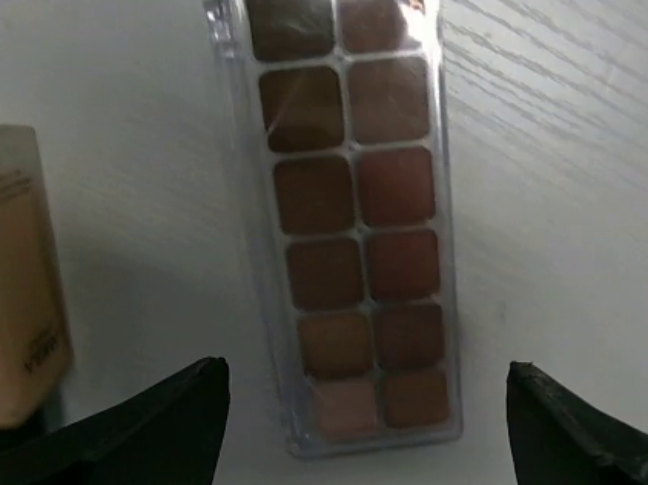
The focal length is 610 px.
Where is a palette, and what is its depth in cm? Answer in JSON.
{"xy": [327, 45], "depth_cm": 14.4}
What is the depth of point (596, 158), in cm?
16.1
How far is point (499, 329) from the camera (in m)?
0.177
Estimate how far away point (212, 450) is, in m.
0.139
